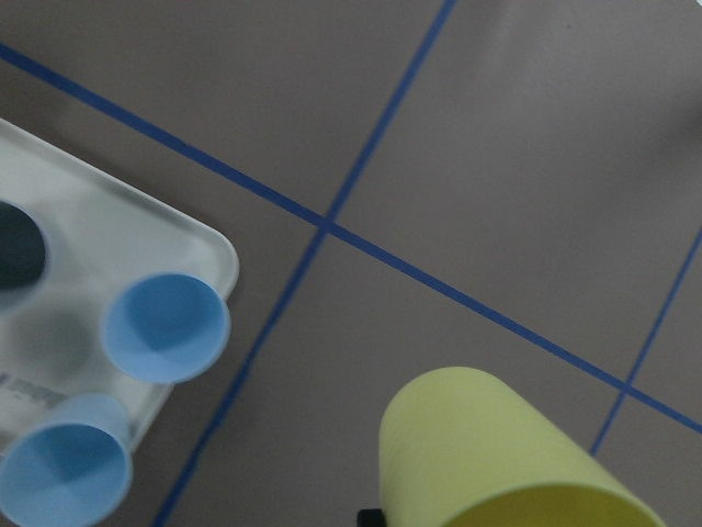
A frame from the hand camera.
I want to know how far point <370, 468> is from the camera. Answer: 0.465 m
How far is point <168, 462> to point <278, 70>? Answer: 0.332 m
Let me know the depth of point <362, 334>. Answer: 0.454 m
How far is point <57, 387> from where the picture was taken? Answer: 0.387 m
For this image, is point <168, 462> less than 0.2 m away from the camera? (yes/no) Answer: no
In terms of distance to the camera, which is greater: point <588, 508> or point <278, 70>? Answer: point <278, 70>
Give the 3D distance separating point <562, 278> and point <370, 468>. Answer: 0.262 m
